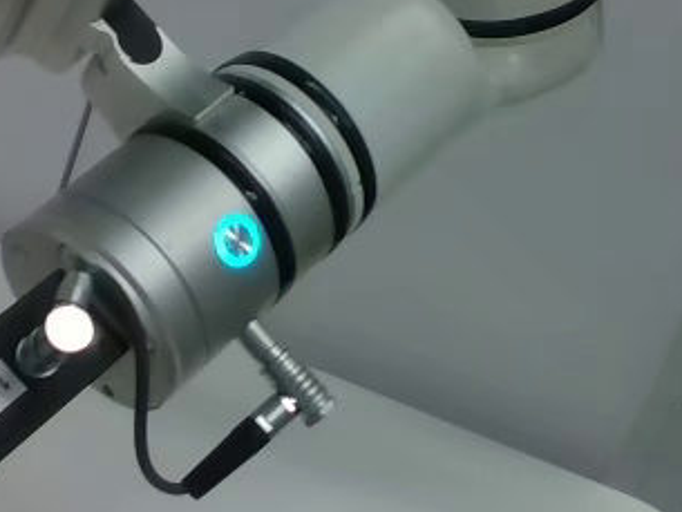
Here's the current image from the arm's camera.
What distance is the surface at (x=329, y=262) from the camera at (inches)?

I'd say 32.6 in.

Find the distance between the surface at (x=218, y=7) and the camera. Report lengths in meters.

Its depth is about 0.806 m.

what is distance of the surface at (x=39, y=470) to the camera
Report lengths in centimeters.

55.1 cm or so.

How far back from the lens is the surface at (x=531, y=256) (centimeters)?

About 82.4 cm.

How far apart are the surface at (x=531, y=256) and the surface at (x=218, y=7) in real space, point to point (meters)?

They're about 0.238 m apart.

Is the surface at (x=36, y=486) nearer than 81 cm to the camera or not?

Yes

